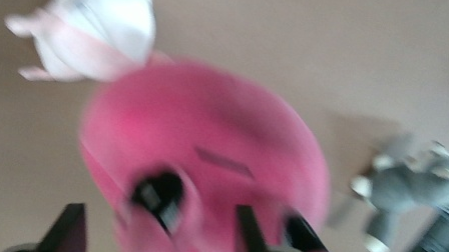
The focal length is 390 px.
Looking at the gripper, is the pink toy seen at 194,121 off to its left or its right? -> right
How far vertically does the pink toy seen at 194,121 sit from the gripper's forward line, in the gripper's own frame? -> up: 0.043 m
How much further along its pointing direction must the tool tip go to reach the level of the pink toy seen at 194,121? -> 0.040 m
